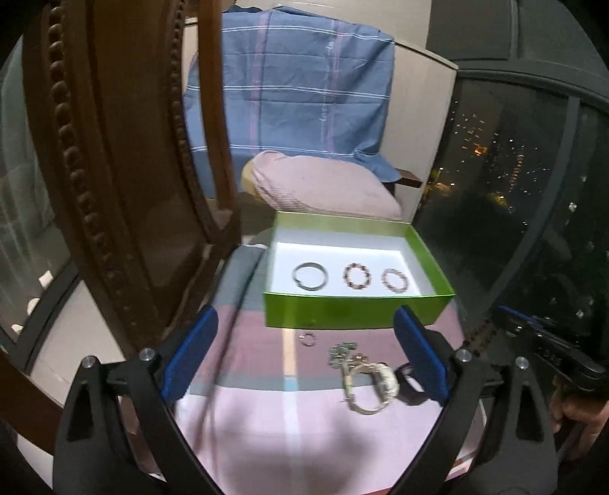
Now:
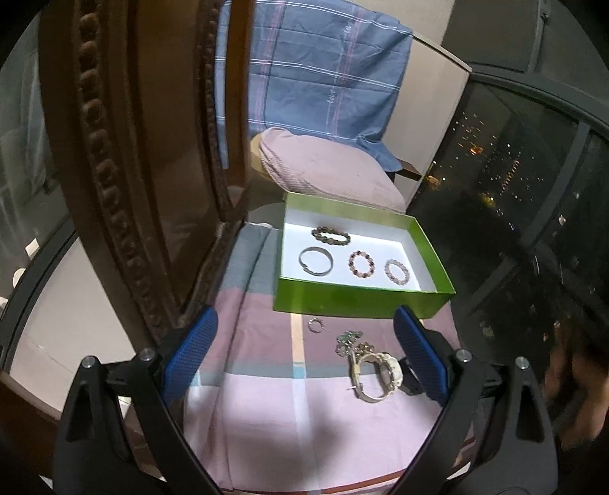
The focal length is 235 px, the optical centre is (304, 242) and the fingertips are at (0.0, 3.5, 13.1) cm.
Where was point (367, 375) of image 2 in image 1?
[361, 386]
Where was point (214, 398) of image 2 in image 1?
[206, 408]
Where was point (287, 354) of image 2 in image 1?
[278, 367]
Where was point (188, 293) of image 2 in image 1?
[174, 306]
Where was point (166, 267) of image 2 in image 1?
[147, 281]
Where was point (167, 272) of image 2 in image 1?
[149, 286]
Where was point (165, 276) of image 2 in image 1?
[147, 289]
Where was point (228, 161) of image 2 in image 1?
[215, 186]
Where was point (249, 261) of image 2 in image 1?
[242, 280]
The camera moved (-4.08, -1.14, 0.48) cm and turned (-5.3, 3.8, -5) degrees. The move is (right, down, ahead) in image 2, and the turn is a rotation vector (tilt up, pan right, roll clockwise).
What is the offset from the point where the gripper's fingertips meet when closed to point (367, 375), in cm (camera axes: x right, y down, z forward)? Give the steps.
In image 1: (361, 386)
Lens distortion: too large to triangulate
Estimated depth ≈ 26.3 cm
Right of the camera ≈ 8.3 cm
Down from the camera ≈ 17.4 cm
Offset = (right, down, depth) - fingertips = (8.3, 17.4, 26.3) - (0.0, 3.5, 13.1) = (8.3, 13.9, 13.2) cm
Between the fingers? no
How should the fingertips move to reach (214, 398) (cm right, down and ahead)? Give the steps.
In image 1: (206, 408)
Lens distortion: too large to triangulate
Estimated depth ≈ 17.7 cm
Right of the camera ≈ -8.6 cm
Down from the camera ≈ 15.0 cm
Offset = (right, down, depth) - fingertips = (-8.6, 15.0, 17.7) - (0.0, 3.5, 13.1) = (-8.6, 11.5, 4.6) cm
Between the fingers? no
